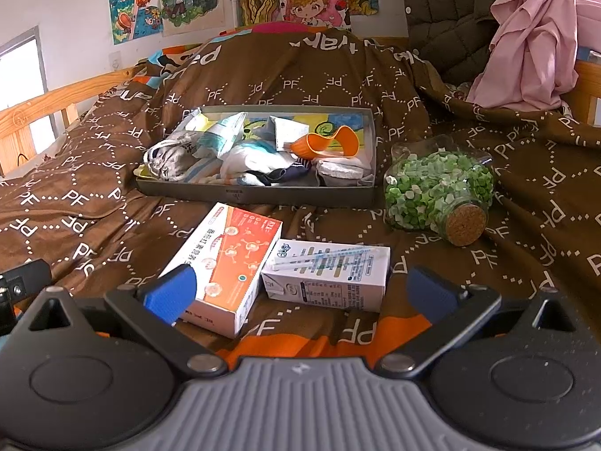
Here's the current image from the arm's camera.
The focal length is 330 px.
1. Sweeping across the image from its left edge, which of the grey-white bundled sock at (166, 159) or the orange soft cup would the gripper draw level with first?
the grey-white bundled sock
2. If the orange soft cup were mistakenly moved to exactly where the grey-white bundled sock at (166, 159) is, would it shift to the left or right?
left
